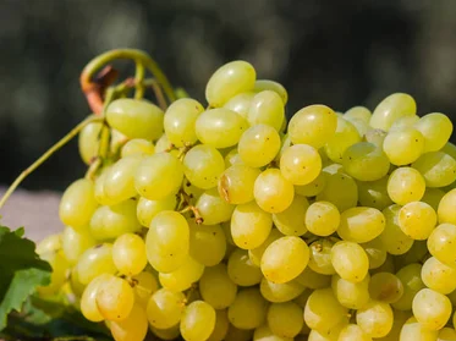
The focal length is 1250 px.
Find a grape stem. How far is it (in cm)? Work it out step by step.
Location: (141, 69)
Opposite edges: (80, 81), (161, 71)
Size in pixels = sqrt((161 - 80)^2 + (81 - 71)^2) = 82 px
Actual size: about 3.1 cm
Distance = focal length * actual size / size in pixels = 1250 * 3.1 / 82 = 47.3 cm
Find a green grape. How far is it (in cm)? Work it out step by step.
Location: (168, 241)
Opposite edges: (164, 271), (171, 210)
Size in pixels = sqrt((171 - 164)^2 + (271 - 210)^2) = 61 px
Actual size: about 1.9 cm
Distance = focal length * actual size / size in pixels = 1250 * 1.9 / 61 = 38.9 cm
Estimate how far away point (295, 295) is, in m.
0.406
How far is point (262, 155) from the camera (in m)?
0.383
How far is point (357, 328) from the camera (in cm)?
39.9
